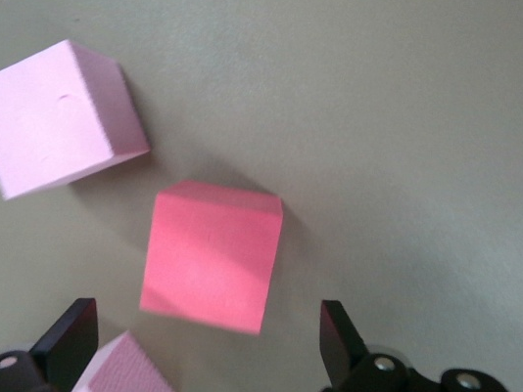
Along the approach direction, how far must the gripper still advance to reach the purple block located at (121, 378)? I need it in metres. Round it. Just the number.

0.06

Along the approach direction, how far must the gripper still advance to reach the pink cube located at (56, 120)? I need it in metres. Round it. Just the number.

0.03

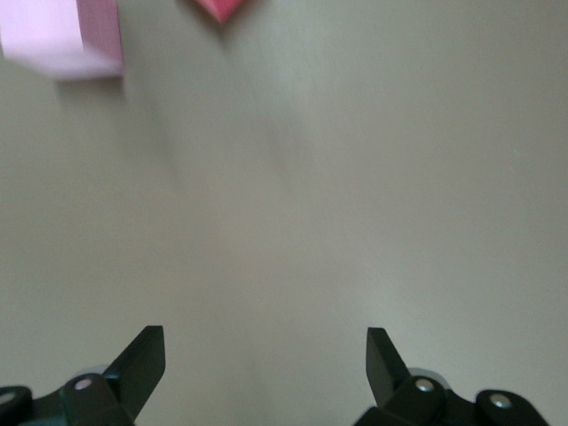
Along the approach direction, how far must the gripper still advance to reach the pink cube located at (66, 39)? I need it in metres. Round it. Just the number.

0.10

